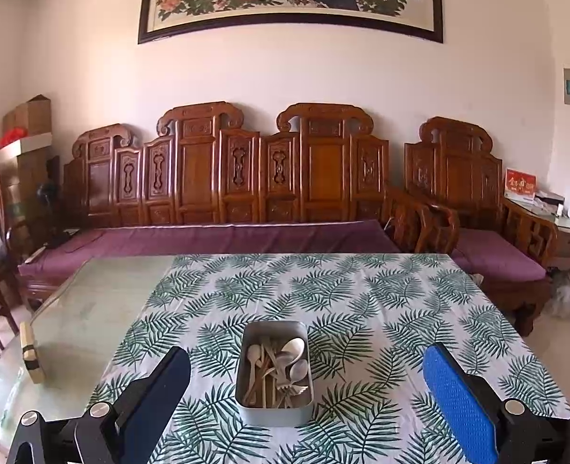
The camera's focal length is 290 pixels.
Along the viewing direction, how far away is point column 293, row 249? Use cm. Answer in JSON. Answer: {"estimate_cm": 124.2}
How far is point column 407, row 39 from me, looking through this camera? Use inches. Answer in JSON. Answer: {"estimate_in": 51.6}
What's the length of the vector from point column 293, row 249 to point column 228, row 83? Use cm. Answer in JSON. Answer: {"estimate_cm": 101.0}
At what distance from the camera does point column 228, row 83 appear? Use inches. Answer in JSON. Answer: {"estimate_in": 57.9}
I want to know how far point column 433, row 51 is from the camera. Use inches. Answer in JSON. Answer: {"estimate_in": 51.9}
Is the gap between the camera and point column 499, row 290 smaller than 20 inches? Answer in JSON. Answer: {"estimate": false}
